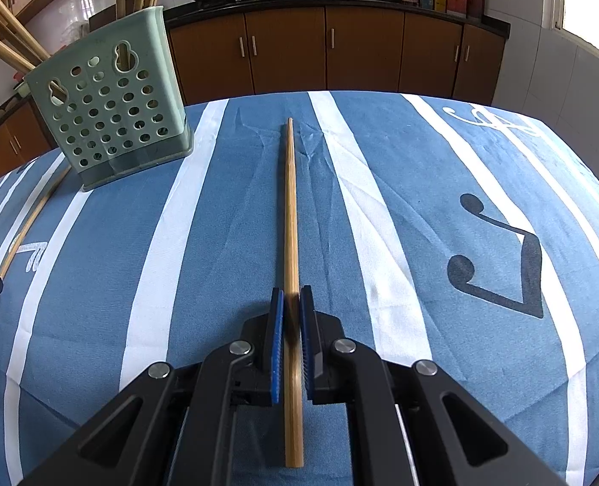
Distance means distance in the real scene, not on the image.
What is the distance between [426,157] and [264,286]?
0.182 m

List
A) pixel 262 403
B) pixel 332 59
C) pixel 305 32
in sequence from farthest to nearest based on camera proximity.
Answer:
pixel 332 59 > pixel 305 32 > pixel 262 403

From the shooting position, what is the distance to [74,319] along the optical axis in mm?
121

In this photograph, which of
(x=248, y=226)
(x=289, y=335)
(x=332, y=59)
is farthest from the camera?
(x=332, y=59)

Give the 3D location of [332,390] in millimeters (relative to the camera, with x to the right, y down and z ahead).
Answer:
(10, 42, 67)

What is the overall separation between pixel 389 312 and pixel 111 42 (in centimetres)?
25.9

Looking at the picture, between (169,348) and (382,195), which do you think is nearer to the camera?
(169,348)

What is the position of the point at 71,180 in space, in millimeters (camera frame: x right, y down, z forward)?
(-271, -71, 220)

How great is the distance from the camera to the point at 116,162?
0.651 ft

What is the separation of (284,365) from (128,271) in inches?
4.56

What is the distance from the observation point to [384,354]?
0.113m

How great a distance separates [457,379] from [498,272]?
0.077m

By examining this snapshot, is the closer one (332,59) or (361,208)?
(361,208)

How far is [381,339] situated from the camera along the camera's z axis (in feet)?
0.387

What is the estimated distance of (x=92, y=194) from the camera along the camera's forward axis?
7.84 inches

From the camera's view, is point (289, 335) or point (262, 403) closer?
point (262, 403)

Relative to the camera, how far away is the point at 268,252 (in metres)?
0.152

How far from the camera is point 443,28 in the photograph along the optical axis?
34.87 inches

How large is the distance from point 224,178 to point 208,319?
4.48 inches

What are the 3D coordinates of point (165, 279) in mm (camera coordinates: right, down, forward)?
(-80, 22, 142)

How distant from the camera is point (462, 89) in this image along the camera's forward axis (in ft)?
3.860

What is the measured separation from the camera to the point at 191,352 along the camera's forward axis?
0.380 ft

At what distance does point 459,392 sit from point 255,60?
1389 millimetres
